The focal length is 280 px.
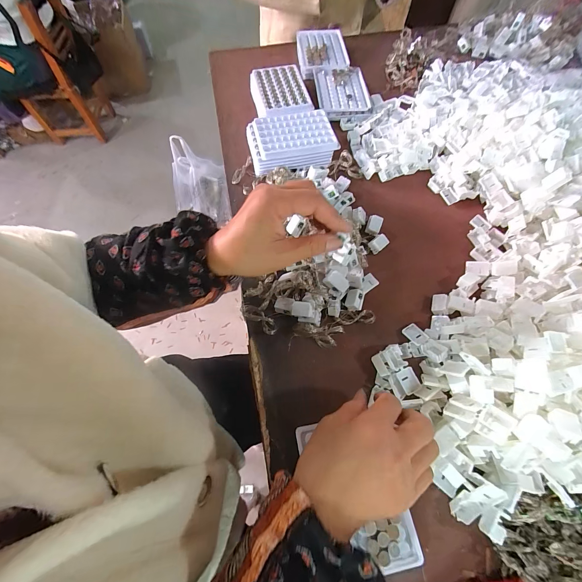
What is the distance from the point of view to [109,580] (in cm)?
16.4

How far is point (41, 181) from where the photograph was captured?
1.554m

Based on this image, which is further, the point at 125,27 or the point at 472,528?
the point at 125,27

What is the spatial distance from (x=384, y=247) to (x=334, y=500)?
12.24 inches

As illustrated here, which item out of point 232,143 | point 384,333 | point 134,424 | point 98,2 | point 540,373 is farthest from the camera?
point 98,2

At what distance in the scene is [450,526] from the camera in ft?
0.912

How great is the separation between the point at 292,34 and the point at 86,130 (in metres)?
1.306

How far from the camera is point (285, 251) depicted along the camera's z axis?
246 mm

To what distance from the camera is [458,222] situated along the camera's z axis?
43.1 centimetres

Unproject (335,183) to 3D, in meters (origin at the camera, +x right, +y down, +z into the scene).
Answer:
(0.070, -0.168, 0.438)

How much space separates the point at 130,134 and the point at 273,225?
1.705 meters

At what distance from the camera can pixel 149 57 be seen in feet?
5.528

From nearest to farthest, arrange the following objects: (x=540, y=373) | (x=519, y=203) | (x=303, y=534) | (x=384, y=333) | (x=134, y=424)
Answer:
(x=303, y=534) < (x=134, y=424) < (x=540, y=373) < (x=384, y=333) < (x=519, y=203)

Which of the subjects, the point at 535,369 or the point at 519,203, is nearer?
the point at 535,369

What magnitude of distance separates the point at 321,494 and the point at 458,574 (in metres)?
0.189

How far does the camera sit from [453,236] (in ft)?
1.390

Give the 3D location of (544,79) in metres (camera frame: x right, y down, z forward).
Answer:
(0.499, -0.417, 0.548)

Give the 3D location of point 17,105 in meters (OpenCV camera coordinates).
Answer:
(-1.222, -0.827, 1.243)

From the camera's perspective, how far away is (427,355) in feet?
1.097

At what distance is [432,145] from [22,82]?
1.648 metres

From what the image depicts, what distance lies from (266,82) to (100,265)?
0.474 m

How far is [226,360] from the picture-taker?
49.8 centimetres

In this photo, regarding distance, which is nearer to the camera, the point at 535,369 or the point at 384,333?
the point at 535,369
